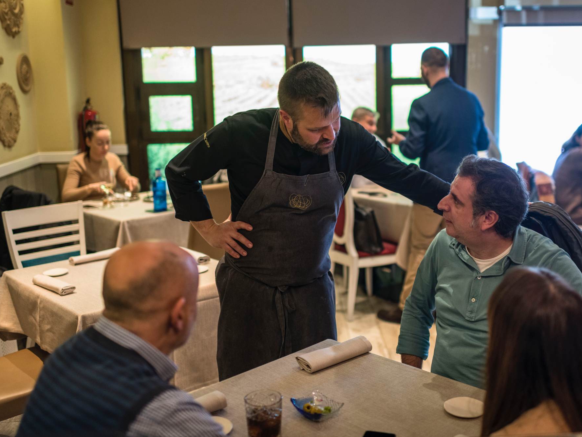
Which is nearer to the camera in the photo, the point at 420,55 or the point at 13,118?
the point at 13,118

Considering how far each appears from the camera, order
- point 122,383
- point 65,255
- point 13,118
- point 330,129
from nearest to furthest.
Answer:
1. point 122,383
2. point 330,129
3. point 65,255
4. point 13,118

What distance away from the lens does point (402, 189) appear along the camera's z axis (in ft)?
6.88

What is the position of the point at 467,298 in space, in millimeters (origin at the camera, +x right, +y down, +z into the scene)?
(524, 237, 1783)

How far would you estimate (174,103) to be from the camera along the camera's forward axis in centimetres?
593

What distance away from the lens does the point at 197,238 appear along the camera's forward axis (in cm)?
386

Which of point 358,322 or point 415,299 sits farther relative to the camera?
point 358,322

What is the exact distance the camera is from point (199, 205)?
6.68ft

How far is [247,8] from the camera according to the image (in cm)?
566

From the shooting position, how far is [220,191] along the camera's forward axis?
375cm

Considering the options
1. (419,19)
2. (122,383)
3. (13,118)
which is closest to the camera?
(122,383)

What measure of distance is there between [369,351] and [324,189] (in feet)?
1.75

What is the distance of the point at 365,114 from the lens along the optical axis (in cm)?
479

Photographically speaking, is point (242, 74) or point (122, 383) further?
point (242, 74)

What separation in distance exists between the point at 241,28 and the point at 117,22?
1174mm

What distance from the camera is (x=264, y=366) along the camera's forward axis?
164 centimetres

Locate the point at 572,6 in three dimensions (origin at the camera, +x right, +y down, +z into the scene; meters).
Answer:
(2.66, -2.01, 5.65)

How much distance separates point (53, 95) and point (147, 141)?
99 centimetres

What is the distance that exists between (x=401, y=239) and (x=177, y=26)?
3.04 metres

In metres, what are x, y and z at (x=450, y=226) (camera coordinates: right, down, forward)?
(0.49, 0.02, 1.85)

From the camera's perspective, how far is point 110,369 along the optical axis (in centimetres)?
98

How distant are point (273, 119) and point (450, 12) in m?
4.32

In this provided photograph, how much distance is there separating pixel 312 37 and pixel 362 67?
562 mm
